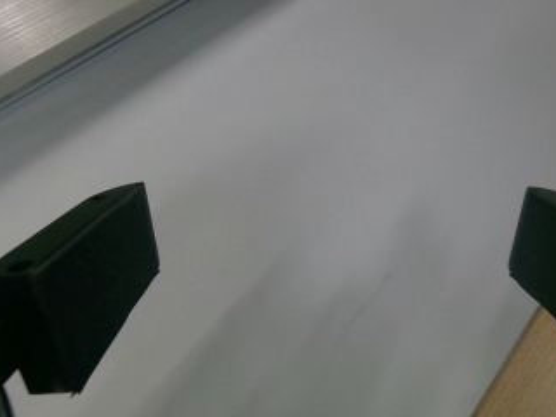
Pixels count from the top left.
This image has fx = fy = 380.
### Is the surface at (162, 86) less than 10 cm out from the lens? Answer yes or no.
No

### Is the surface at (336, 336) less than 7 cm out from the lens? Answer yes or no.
No

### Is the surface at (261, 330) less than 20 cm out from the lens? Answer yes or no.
Yes

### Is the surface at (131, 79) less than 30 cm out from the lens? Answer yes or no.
Yes

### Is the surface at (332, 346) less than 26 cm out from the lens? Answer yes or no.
Yes

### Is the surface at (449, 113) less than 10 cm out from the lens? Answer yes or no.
No

